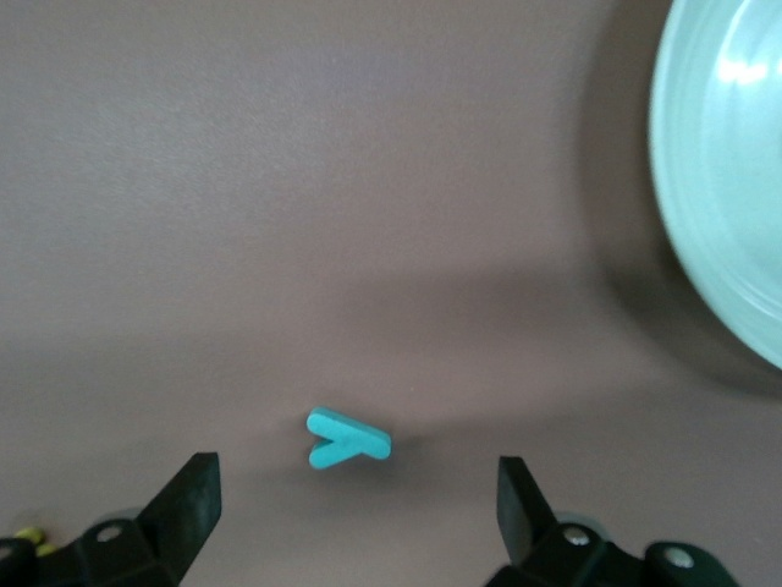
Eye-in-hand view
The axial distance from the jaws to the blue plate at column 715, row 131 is 1.2 centimetres.
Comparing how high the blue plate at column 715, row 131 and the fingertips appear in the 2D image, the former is higher.
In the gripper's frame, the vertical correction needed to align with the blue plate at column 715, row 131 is 11.6 centimetres up.
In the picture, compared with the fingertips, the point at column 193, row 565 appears lower.
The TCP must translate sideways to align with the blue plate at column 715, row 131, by 12.3 centimetres to the right.
